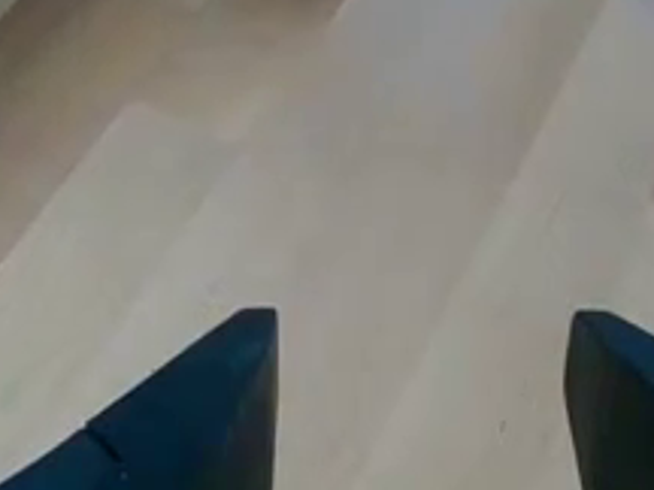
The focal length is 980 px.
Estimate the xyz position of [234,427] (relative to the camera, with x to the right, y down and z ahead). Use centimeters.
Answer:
(-0.8, 1.5, 8.4)

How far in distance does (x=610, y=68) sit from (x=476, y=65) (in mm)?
53

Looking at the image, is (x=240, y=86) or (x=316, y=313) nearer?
(x=316, y=313)

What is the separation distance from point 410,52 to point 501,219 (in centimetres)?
7.9

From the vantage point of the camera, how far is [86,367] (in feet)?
1.059

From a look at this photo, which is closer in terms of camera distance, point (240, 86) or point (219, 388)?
point (219, 388)

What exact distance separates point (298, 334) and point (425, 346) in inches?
1.68

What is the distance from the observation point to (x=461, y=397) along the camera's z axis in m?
0.321

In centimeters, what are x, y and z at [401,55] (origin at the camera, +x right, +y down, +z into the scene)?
(2.9, -7.5, 38.2)

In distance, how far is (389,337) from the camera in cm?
33.0

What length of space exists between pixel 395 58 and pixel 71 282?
15.0cm

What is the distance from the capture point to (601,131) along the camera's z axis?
1.211 feet

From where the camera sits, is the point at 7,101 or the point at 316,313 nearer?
the point at 316,313

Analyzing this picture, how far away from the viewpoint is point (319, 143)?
1.192ft

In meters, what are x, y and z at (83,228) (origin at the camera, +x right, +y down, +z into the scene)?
(-0.086, -0.006, 0.345)

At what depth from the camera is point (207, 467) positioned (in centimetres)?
7.5

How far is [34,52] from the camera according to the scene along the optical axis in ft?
1.242

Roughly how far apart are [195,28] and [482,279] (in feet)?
0.497

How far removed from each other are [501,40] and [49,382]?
0.700 ft

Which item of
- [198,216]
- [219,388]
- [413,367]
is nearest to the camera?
[219,388]

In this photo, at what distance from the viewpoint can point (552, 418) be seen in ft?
1.047

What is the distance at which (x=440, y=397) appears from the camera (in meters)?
0.321

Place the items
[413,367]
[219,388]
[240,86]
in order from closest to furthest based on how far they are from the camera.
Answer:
[219,388] → [413,367] → [240,86]
